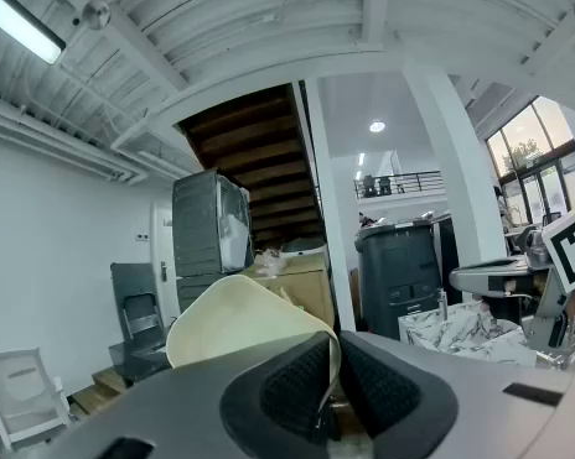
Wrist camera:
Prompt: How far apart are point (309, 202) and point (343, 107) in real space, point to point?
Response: 66.6 in

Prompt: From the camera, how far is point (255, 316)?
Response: 5.1 in

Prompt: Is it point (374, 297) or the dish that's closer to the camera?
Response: the dish

